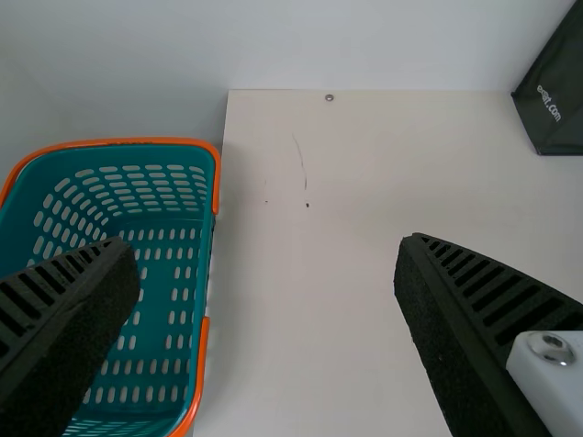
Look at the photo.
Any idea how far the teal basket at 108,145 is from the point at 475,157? 21.3 inches
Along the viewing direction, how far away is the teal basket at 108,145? The depth is 19.9 inches.
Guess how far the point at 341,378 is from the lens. Maybe 15.8 inches.
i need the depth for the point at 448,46 Estimated at 21.1 inches.
